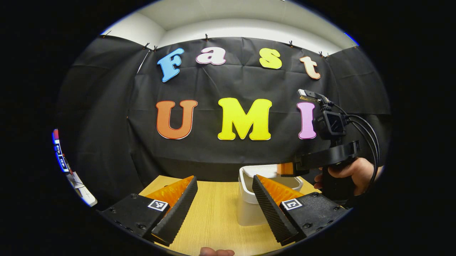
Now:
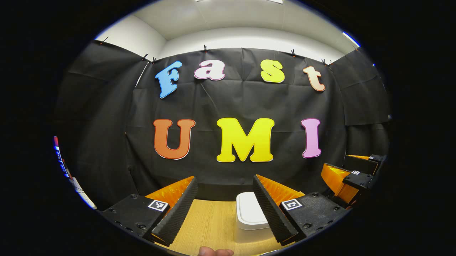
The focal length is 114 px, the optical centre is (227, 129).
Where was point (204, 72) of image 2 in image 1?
[206, 58]
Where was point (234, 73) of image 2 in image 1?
[234, 58]
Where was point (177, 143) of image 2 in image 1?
[179, 123]
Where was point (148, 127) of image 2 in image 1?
[151, 110]
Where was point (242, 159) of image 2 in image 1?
[242, 137]
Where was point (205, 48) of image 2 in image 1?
[206, 37]
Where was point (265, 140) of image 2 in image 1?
[264, 119]
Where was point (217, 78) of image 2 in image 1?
[218, 62]
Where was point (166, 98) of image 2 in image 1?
[168, 81]
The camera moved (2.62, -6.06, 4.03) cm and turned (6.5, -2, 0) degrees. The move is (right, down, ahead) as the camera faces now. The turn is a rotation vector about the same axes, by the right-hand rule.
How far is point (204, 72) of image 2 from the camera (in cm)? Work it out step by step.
Match in image 1: (206, 58)
Lens distortion: too large to triangulate
Depth by eye ≈ 69.4 cm
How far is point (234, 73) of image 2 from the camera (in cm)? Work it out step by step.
Match in image 1: (234, 58)
Lens distortion: too large to triangulate
Depth by eye ≈ 70.3 cm
